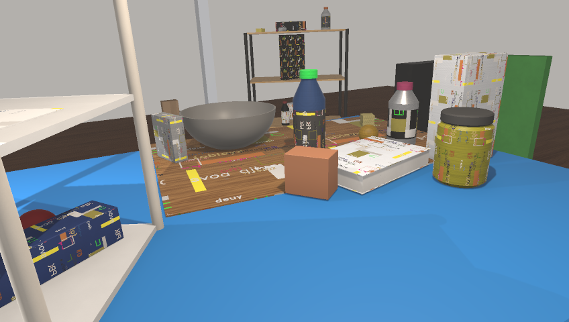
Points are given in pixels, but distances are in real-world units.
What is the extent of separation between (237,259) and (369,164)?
0.262 meters

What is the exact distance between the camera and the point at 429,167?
0.600 m

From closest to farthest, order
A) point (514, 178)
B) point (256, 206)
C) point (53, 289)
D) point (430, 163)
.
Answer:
point (53, 289)
point (256, 206)
point (514, 178)
point (430, 163)

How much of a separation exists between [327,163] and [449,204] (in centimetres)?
16.9

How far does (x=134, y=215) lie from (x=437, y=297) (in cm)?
36.9

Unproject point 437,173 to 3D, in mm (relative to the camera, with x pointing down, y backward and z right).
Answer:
(18, -532, 227)

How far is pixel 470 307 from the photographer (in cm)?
29.3

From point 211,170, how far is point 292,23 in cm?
206.8

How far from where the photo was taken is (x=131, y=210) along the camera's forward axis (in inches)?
19.11

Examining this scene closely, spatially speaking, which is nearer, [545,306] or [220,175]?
[545,306]

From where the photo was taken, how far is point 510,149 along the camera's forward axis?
1.670 meters

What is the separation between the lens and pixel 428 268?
34.3 cm

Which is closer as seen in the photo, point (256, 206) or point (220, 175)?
point (256, 206)

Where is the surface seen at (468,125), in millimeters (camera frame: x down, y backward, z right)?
(-48, -485, 248)

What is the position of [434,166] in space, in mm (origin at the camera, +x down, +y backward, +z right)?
(9, -541, 226)

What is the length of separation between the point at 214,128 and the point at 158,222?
0.272 metres

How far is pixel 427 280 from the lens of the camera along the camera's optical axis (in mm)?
327

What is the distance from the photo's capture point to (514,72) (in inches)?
62.65

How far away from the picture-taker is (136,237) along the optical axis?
1.333ft

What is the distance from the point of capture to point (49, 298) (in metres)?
0.313

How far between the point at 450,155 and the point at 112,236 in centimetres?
44.6

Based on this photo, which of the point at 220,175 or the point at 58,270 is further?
the point at 220,175

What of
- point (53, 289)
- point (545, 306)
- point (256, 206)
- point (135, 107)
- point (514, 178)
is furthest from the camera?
point (514, 178)
